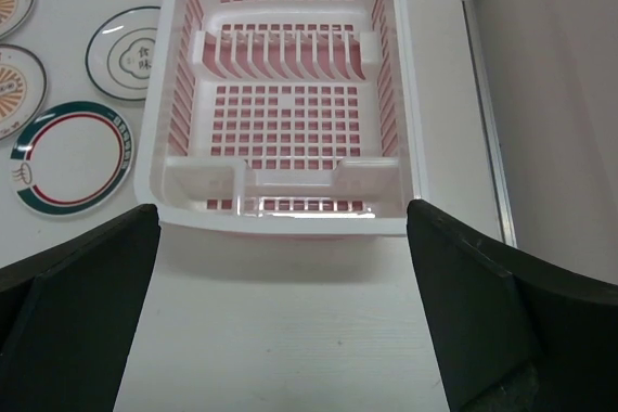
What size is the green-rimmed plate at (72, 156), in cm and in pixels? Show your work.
Actual size ≈ 17.7 cm
Edge pixels: (25, 204), (116, 113)
Size in pixels = √((116 − 25)² + (204 − 113)²) = 129 px
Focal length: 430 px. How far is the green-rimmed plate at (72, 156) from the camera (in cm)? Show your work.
Depth = focal length × actual size / size in pixels = 430 × 17.7 / 129 = 59.0 cm
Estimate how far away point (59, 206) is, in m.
0.592
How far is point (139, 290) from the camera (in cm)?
13.0
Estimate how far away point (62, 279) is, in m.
0.088
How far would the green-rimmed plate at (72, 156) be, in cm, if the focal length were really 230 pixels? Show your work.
Depth = focal length × actual size / size in pixels = 230 × 17.7 / 129 = 31.6 cm
